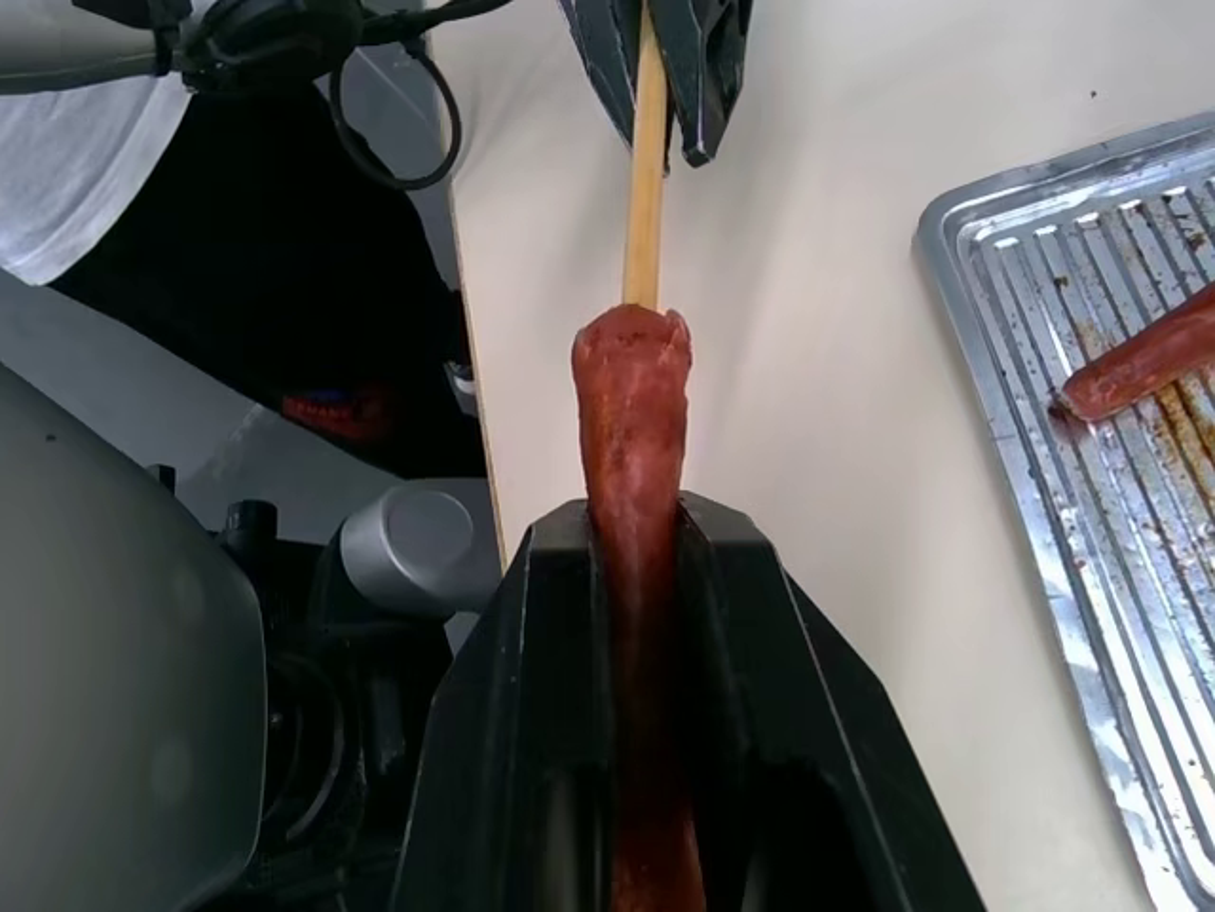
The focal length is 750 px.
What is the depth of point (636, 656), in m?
0.080
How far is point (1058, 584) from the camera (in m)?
0.202
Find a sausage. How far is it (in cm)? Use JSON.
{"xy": [1174, 346], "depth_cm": 20.3}
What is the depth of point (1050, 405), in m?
0.224
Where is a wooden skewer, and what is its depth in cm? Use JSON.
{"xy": [642, 236], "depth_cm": 12.3}
